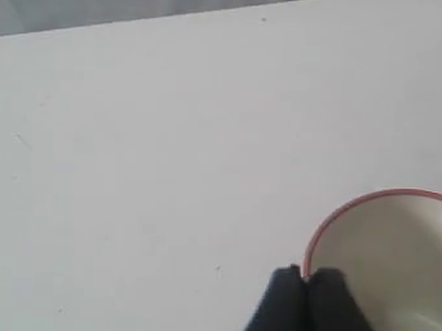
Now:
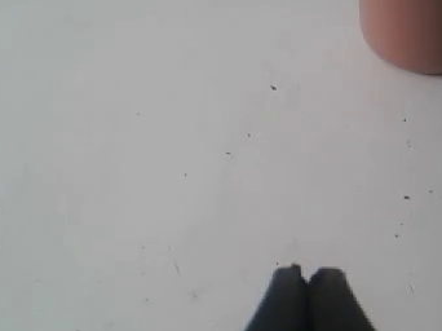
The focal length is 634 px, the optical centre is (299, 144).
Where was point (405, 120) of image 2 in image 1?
out of view
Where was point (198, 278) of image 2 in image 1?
out of view
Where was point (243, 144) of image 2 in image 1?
out of view
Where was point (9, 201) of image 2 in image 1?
out of view
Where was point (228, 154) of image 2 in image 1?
out of view
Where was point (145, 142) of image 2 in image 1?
out of view
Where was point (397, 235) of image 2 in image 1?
out of view
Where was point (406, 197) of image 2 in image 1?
out of view
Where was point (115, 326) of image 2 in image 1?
out of view
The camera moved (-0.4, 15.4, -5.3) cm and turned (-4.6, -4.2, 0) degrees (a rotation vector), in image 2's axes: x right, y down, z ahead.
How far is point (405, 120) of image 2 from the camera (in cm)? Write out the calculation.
In image 1: out of view, so can't triangulate
Estimated depth ≈ 31.7 cm
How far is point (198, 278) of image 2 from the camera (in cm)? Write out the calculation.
In image 1: out of view, so can't triangulate
Estimated depth ≈ 26.6 cm
